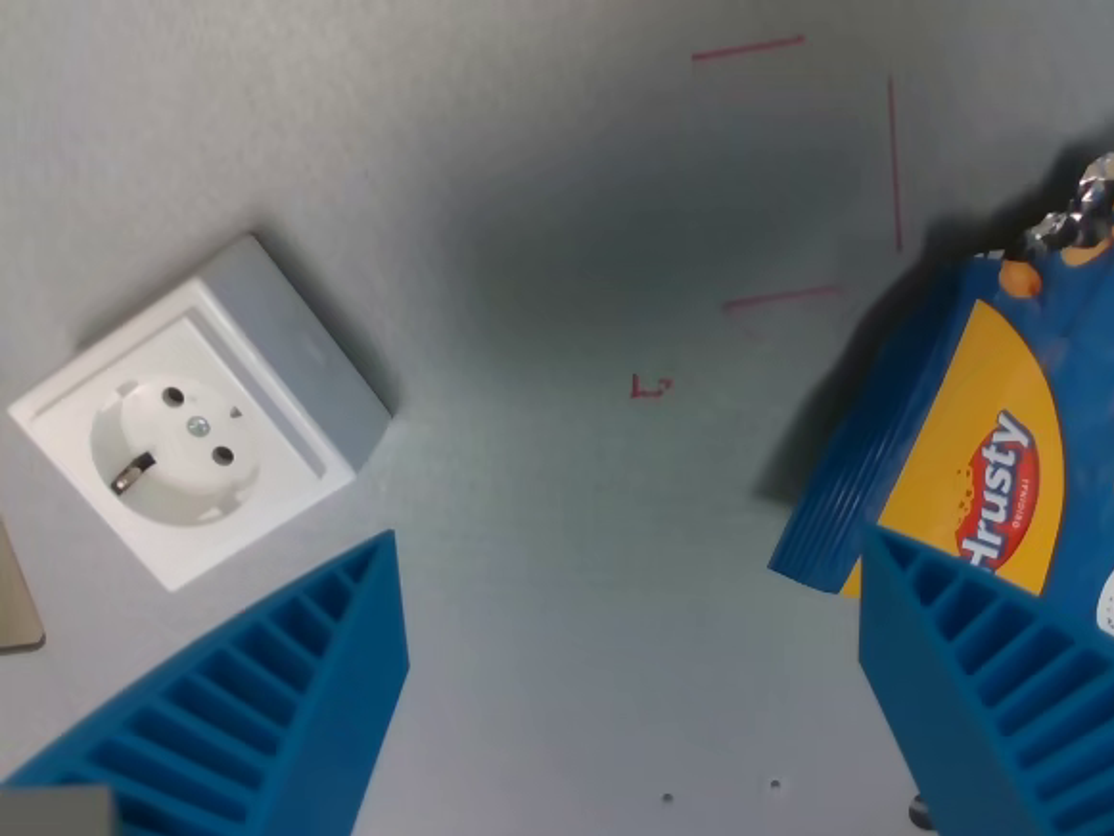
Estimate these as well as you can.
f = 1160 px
Operator: To tow the blue snack bag located at x=1032, y=430 closer to the centre of the photo, which side of it should the rope be tied to, right or left?
Robot: Left.
Operator: In normalised coordinates running from -1 at the right edge to +1 at the left edge, is the white wall socket box located at x=219, y=413's horizontal coordinate negative or positive?
Robot: Positive.
